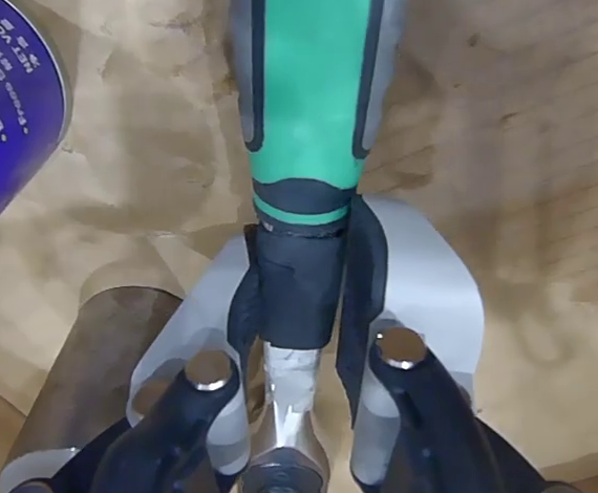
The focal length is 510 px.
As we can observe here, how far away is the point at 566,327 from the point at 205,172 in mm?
113

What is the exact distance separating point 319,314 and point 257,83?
0.057 metres

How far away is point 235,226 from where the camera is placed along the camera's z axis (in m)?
0.130

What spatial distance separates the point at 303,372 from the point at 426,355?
54 millimetres

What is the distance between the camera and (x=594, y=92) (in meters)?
0.106

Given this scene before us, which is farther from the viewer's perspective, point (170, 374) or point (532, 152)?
point (532, 152)

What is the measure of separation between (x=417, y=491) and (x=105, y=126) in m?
0.095

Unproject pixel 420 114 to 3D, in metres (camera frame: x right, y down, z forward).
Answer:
(0.026, -0.027, 0.111)

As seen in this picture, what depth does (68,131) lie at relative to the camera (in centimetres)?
11.6

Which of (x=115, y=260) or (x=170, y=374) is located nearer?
(x=170, y=374)

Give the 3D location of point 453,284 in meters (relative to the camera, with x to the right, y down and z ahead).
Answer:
(0.028, 0.009, 0.094)

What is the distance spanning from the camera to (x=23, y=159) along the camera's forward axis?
3.82 inches

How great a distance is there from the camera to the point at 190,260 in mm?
137

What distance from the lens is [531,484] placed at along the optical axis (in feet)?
0.235

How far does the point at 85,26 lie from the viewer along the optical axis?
101 millimetres

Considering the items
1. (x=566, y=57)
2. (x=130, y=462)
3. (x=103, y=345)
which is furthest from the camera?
(x=103, y=345)

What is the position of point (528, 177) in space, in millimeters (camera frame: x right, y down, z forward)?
(54, -14, 119)

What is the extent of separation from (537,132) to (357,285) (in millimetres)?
55

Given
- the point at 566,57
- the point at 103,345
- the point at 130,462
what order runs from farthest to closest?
the point at 103,345 > the point at 566,57 > the point at 130,462

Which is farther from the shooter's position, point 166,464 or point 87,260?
point 87,260

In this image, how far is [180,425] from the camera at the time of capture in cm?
7.8

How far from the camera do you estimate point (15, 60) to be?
0.304 feet

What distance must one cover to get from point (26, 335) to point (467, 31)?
14.5 centimetres
